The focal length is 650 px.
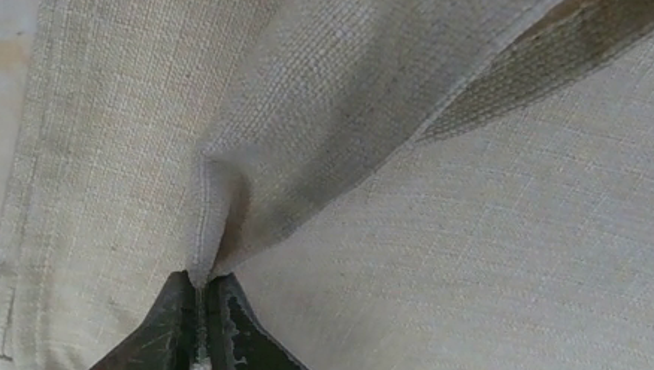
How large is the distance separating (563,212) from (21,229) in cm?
15.2

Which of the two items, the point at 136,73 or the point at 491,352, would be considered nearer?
the point at 136,73

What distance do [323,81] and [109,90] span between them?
0.185 feet

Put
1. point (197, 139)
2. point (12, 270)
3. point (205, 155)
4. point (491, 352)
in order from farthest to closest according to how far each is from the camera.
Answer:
point (491, 352) → point (12, 270) → point (197, 139) → point (205, 155)

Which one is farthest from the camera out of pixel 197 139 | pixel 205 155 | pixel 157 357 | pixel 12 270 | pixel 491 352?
pixel 491 352

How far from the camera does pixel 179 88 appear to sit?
157mm

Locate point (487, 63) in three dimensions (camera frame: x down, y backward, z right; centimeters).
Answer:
(-2.6, -14.4, 3.3)

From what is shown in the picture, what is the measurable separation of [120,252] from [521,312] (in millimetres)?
121

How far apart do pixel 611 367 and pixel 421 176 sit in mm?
96

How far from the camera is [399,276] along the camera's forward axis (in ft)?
0.638

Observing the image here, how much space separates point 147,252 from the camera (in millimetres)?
187

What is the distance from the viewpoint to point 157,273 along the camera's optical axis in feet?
0.630

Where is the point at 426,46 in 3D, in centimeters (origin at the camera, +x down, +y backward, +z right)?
(-2.9, -14.0, 2.0)

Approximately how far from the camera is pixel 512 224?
0.185 metres

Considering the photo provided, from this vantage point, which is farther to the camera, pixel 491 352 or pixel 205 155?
pixel 491 352

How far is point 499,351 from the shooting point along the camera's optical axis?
0.213 meters

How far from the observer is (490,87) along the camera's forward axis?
0.160m

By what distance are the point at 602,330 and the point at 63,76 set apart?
172mm

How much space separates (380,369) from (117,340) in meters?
0.088

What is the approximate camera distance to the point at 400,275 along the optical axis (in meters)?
0.194

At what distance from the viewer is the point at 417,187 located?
17.7 centimetres

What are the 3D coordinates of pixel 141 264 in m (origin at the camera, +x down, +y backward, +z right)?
(0.024, -0.190, -0.056)

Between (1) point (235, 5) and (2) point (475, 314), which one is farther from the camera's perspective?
(2) point (475, 314)
